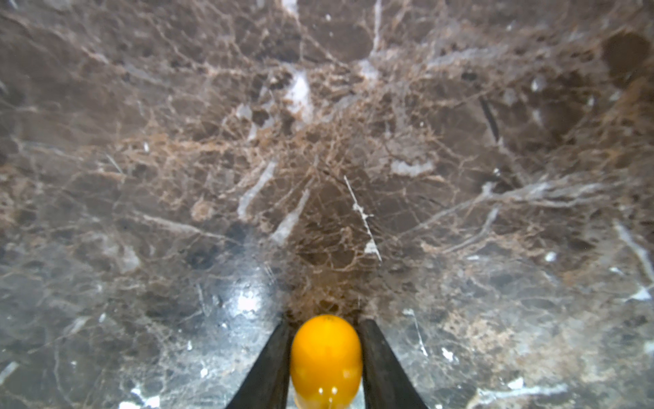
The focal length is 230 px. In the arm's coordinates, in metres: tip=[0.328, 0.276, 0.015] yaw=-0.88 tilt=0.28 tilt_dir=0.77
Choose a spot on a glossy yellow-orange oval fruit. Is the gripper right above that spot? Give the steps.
Glossy yellow-orange oval fruit: at (325, 350)
Where the gripper would land: (324, 333)
Error right in the image ≈ 0.001 m
Error up in the image ≈ 0.007 m (measured parallel to the ground, though from here the point appears below the landing spot)
Image right, in the arm's axes = (cos(yaw), sin(yaw)) = (cos(-0.88), sin(-0.88)) = (0.637, -0.771)
Image up, in the arm's axes = (-sin(yaw), cos(yaw)) = (0.771, 0.637)
Move = error right × image right + error up × image up = 0.001 × (0.637, -0.771) + 0.007 × (0.771, 0.637) = (0.006, 0.004) m
Target = tip + move = (0.328, 0.276) + (0.006, 0.004) = (0.334, 0.280) m
Distance to move = √(0.006² + 0.004²) = 0.007 m
Lined up (within 0.02 m)? 0.007 < 0.02, so yes
